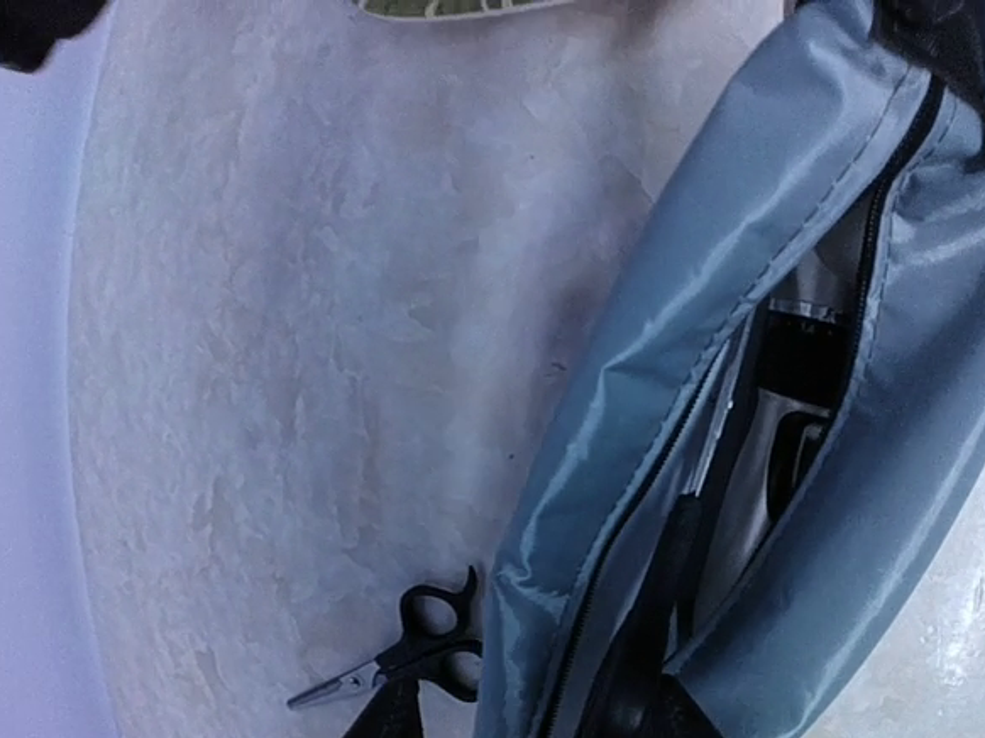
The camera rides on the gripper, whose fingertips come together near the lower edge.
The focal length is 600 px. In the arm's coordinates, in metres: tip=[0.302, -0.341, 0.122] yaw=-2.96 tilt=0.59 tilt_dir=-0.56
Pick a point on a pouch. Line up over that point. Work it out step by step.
Pouch: at (655, 407)
Spot straight below the gripper: (590, 635)
Error right in the picture ≈ 0.015 m
Error up in the picture ≈ 0.049 m
Picture right, in the arm's axes = (cos(yaw), sin(yaw)) = (cos(-2.96), sin(-2.96)) = (-0.984, -0.181)
Picture up, in the arm's axes = (-sin(yaw), cos(yaw)) = (0.181, -0.984)
Move = error right × picture right + error up × picture up = 0.015 × (-0.984, -0.181) + 0.049 × (0.181, -0.984) = (-0.006, -0.051) m
Target = tip + move = (0.302, -0.341) + (-0.006, -0.051) = (0.296, -0.392) m
Length of the move = √((-0.006)² + (-0.051)²) = 0.051 m
Lined up already (within 0.02 m)? 0.051 ≥ 0.02, so no
